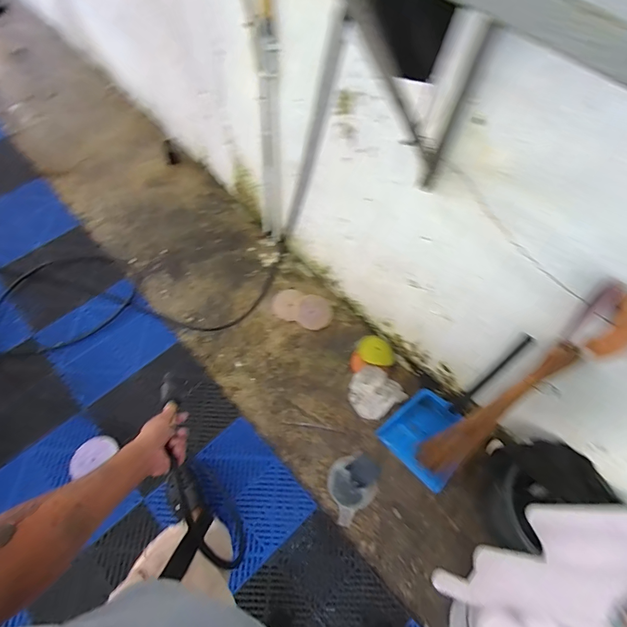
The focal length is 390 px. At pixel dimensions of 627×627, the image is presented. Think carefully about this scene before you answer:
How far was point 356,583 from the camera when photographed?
115.5cm

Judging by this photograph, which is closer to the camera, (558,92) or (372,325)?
(558,92)

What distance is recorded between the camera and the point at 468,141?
808 mm

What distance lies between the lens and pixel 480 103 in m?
0.737

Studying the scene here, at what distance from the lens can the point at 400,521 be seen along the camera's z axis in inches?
48.89

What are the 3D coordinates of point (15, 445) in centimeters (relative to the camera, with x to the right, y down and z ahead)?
(-111.1, 49.4, 145.5)

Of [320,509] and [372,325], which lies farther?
[372,325]

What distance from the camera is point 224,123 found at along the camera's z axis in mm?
1564

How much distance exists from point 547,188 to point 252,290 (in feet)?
3.815

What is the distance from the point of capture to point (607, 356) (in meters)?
0.729

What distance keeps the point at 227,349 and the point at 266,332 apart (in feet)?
0.546

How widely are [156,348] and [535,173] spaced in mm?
1373

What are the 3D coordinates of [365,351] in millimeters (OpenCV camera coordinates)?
(203, 148, 1507)

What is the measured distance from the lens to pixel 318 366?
1.505m

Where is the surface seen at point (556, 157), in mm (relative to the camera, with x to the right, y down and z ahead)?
(449, -288, 720)

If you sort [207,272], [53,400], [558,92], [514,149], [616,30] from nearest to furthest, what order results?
1. [616,30]
2. [558,92]
3. [514,149]
4. [53,400]
5. [207,272]

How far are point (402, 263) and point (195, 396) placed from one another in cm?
85.9

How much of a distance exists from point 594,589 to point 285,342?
1140 mm

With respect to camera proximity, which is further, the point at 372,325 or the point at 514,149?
the point at 372,325

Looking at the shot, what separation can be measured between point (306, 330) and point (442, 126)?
948 mm

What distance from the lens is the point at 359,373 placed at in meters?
1.473

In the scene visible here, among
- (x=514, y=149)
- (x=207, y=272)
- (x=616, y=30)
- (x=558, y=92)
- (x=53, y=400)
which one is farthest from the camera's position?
(x=207, y=272)

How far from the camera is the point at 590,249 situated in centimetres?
77.4
